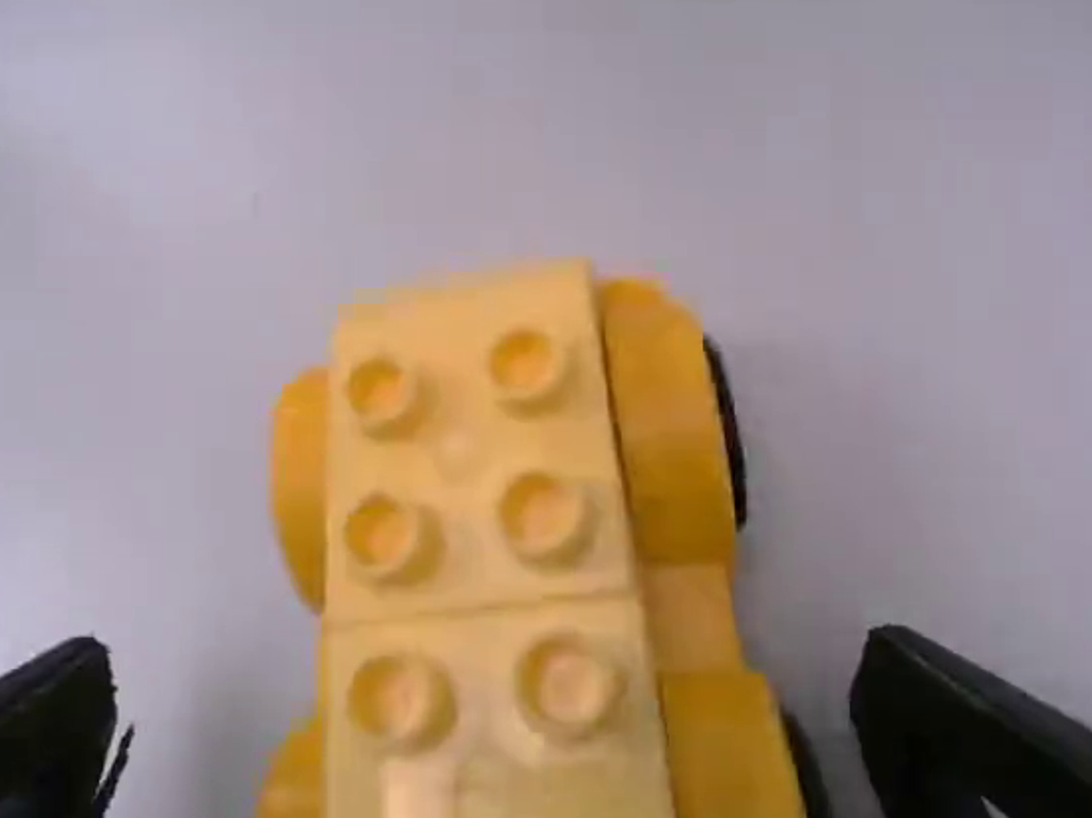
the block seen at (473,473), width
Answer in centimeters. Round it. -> 3
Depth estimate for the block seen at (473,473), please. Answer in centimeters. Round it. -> 8
